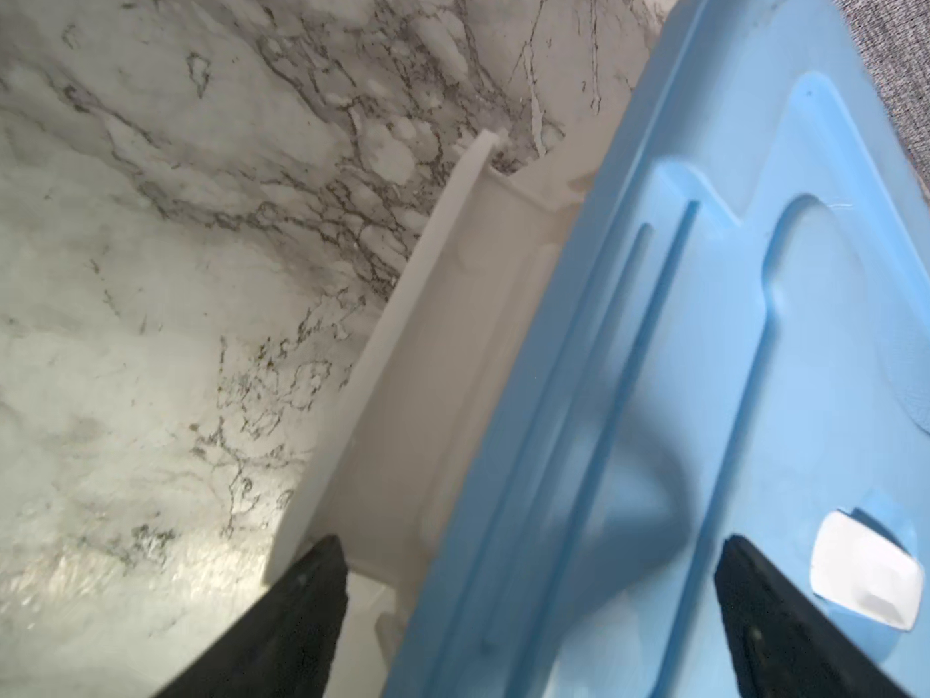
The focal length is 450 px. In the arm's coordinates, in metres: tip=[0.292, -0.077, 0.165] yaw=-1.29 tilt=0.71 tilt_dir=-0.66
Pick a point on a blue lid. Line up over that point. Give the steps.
Blue lid: at (751, 379)
Spot straight below the gripper: (524, 567)
Gap right in the image ~ 0.055 m
Gap up in the image ~ 0.034 m
Image right, in the arm's axes = (cos(yaw), sin(yaw)) = (cos(-1.29), sin(-1.29)) = (0.277, -0.961)
Image up, in the arm's axes = (-sin(yaw), cos(yaw)) = (0.961, 0.277)
Move = gap right * image right + gap up * image up = 0.055 * (0.277, -0.961) + 0.034 * (0.961, 0.277) = (0.048, -0.043) m
Goal = tip + move = (0.292, -0.077) + (0.048, -0.043) = (0.340, -0.120) m
Length of the move = sqrt(0.048**2 + (-0.043)**2) = 0.064 m
Lined up before moving (within 0.02 m)? 0.064 >= 0.02, so no
